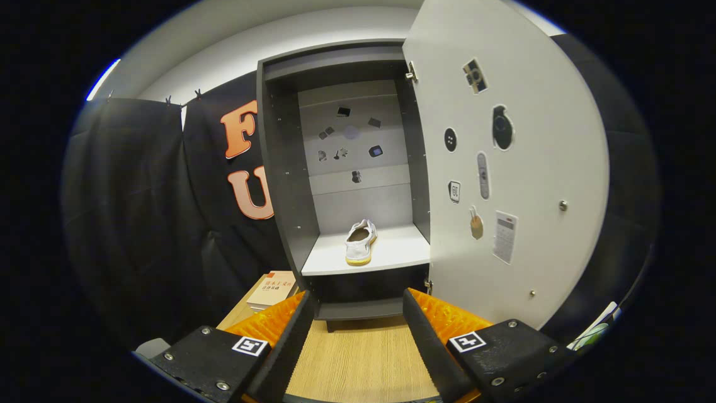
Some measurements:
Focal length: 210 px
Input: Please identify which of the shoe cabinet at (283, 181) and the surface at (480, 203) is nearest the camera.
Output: The surface at (480, 203), it seems.
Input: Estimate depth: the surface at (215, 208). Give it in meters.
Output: Estimated at 1.013 m.
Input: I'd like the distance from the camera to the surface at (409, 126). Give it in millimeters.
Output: The camera is 584 mm from the surface at (409, 126).
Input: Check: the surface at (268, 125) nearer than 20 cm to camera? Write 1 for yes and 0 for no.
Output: 0
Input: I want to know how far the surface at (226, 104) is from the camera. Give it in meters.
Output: Looks like 0.882 m.
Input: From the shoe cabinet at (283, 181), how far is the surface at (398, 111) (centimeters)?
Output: Roughly 49.2 cm in a straight line.
